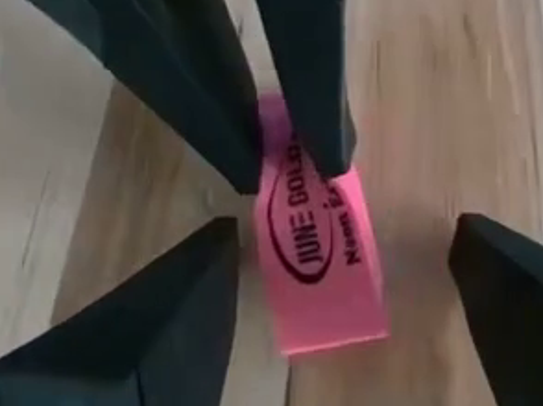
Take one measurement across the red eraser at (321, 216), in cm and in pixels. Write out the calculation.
Physical span ≈ 2.0 cm
Edges: (255, 230), (365, 208)
Apparent span = √((365 − 255)² + (230 − 208)²) = 112 px
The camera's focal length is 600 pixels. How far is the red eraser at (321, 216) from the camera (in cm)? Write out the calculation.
Distance from the camera = focal length × physical span / apparent span = 600 × 2.0 / 112 = 10.7 cm
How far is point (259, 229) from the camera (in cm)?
10.9
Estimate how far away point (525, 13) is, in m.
0.130
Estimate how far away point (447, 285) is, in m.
0.112
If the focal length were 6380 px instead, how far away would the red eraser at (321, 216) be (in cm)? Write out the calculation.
Distance from the camera = focal length × physical span / apparent span = 6380 × 2.0 / 112 = 113.9 cm
